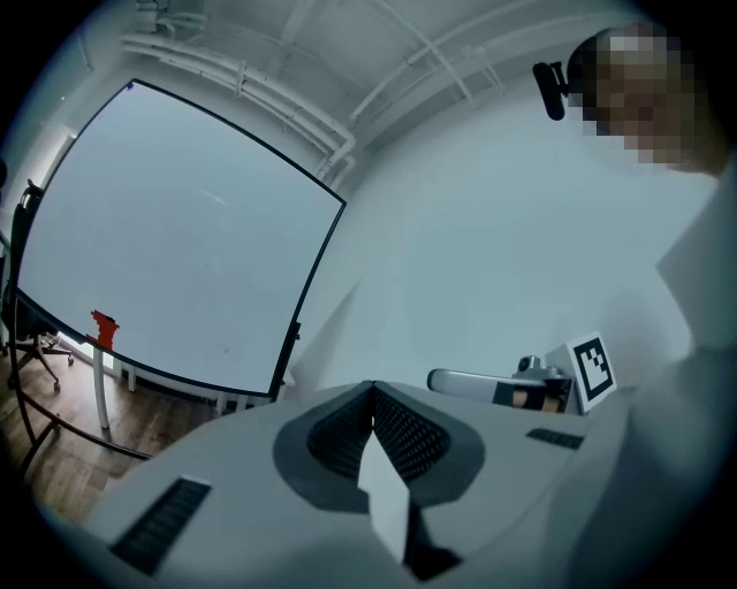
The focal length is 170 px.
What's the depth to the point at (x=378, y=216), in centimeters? 120.1 cm.
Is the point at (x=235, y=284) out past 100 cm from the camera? No.
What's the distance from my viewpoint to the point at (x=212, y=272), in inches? 17.6 in.
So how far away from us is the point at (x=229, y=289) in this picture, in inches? 19.3 in.
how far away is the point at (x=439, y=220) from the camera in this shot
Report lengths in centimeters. 76.0 cm.
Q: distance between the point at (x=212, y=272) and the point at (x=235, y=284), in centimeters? 8.7 cm.
